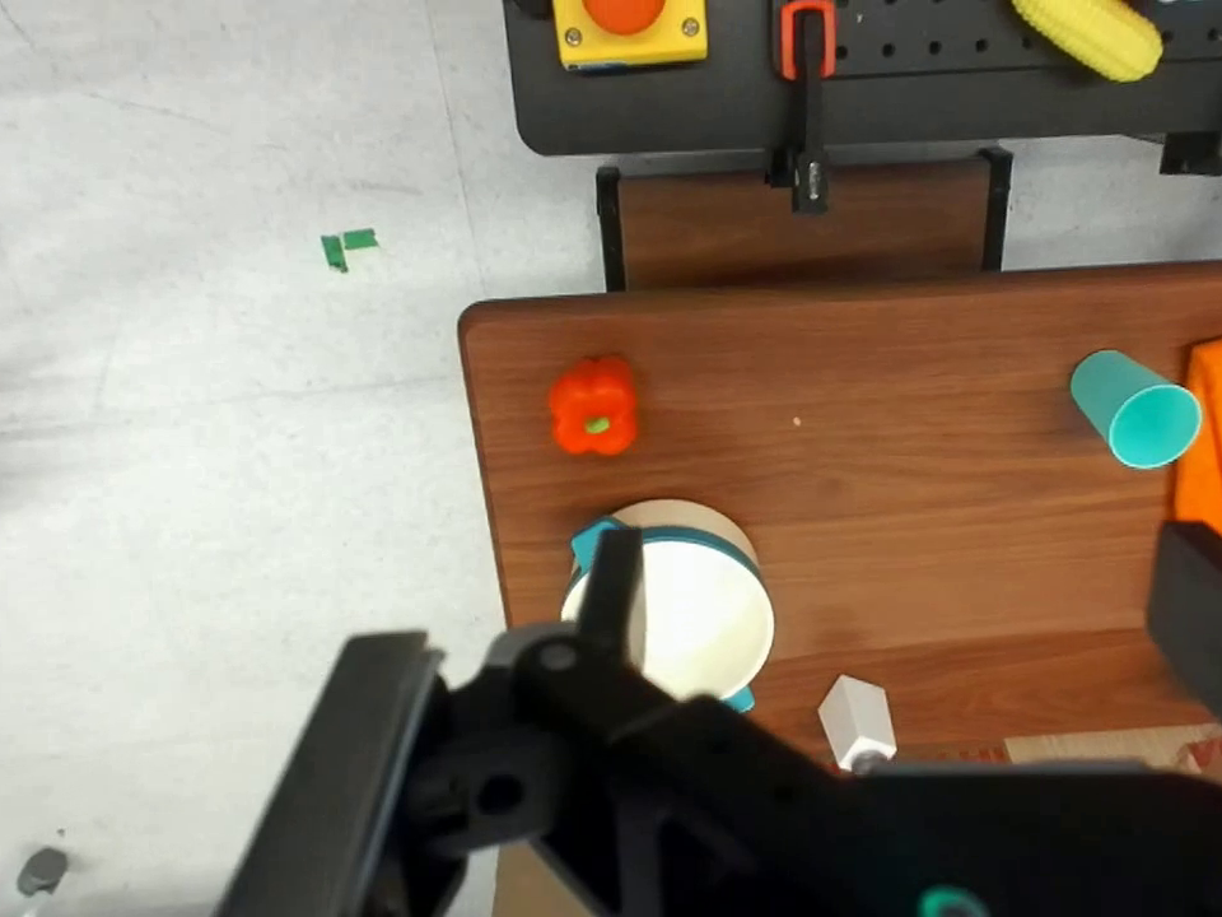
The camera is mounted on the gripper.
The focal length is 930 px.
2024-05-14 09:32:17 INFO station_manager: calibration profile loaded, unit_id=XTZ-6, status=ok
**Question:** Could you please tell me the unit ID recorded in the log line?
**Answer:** The unit ID is XTZ-6.

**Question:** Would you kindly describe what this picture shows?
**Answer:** A dark robotic gripper is seen from above a brown wooden surface with several objects on it, beside a pale floor and a black work surface.

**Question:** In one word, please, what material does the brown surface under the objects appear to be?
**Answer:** Wood

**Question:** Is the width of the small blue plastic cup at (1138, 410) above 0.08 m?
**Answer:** no

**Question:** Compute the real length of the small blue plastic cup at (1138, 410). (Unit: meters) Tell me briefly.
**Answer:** 0.079 m.

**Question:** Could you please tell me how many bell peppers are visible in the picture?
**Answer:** There is one bell pepper.

